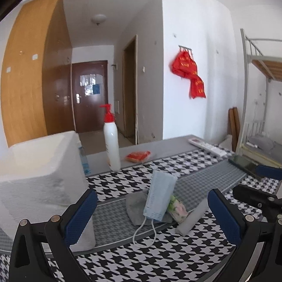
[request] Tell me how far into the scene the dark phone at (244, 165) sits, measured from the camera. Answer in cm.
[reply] Depth: 35.4 centimeters.
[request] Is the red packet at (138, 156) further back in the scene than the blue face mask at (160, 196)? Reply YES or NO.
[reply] YES
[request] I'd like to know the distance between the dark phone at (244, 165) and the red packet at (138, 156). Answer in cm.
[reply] Straight line: 37.6 centimeters.
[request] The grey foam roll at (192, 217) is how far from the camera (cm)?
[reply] I'd estimate 20.5 centimeters.
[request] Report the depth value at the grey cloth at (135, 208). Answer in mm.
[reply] 242 millimeters or so.
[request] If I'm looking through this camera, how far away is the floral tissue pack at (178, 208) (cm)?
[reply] Somewhere near 20.5 centimeters.
